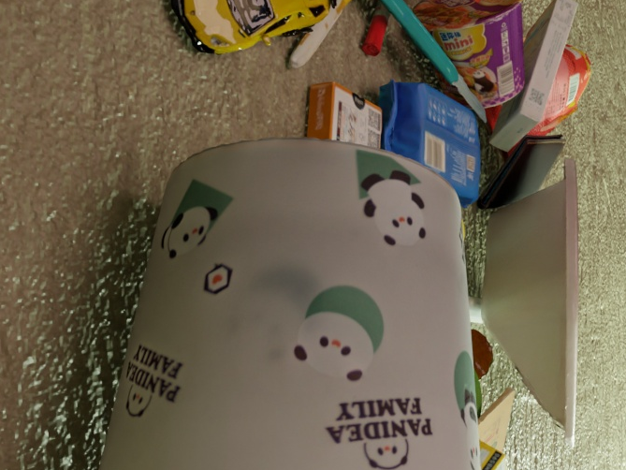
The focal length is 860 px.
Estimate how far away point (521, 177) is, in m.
0.961
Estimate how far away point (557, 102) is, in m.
0.978
